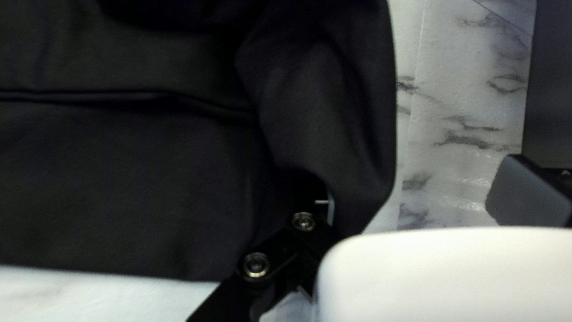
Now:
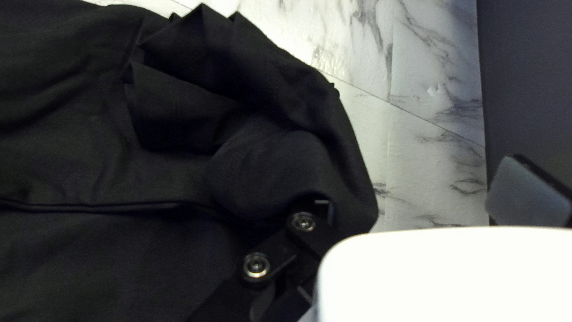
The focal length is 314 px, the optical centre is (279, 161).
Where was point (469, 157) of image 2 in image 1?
[512, 48]
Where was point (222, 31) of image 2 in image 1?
out of view
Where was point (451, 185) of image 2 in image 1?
[489, 82]
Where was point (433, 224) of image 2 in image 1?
[463, 129]
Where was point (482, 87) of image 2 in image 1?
out of view
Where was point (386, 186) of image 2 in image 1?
[415, 80]
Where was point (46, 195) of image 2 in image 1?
out of view
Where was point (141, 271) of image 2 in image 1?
[118, 176]
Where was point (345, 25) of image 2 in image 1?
out of view
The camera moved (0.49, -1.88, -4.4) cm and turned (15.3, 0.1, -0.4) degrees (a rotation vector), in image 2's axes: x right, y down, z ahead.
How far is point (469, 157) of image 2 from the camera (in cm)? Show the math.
Match in image 1: (512, 48)
Lens distortion: small
Without the rotation = (512, 48) rotated by (-15.3, -0.1, 0.4) degrees = (499, 138)
Parallax in x = 499 - 469 = 30 px
Pixels from centre = 499 - 279 = 220 px
Depth = (focal length × move right - pixels from centre × move ahead) / parallax = (314 × 0.49 - 220 × (-4.4)) / 30 = (153.86 - (-968)) / 30 = 1121.86 / 30 = 37.4 cm
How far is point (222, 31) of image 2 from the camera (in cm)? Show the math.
Match in image 1: out of view, so can't triangulate
Depth by eye ≈ 18.0 cm
